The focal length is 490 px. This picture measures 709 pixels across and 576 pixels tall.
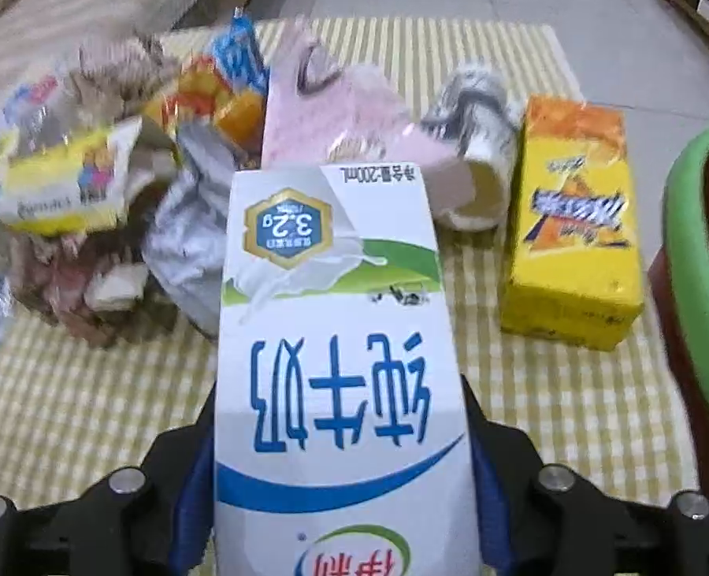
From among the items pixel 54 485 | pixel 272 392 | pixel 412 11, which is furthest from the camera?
pixel 412 11

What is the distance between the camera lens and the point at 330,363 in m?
0.090

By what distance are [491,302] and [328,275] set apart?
0.124 meters

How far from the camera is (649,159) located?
867 mm

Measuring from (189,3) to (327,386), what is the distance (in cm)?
91.3

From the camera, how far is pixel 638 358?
183 mm

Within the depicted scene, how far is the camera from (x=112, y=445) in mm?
177

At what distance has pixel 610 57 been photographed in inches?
43.68

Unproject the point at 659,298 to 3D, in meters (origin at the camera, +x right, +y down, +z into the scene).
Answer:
(0.141, 0.006, 0.193)

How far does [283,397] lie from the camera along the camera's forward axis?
0.281 ft

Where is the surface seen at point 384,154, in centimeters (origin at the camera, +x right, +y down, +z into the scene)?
(1.2, -5.1, 18.1)

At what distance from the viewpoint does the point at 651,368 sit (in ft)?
0.588

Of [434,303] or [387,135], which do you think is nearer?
[434,303]

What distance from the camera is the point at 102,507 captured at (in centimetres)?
6.4

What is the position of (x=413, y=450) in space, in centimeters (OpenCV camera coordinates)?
(1.1, 3.0, 8.6)

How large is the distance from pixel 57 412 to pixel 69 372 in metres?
0.021

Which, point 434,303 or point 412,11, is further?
point 412,11

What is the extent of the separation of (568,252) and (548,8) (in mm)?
1518

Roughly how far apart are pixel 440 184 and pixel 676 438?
0.470 feet

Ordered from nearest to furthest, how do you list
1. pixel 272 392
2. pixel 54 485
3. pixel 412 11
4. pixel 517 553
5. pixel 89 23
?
pixel 517 553 → pixel 272 392 → pixel 54 485 → pixel 89 23 → pixel 412 11

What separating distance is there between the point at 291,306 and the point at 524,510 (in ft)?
0.189

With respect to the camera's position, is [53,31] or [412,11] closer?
[53,31]

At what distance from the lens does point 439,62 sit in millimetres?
319
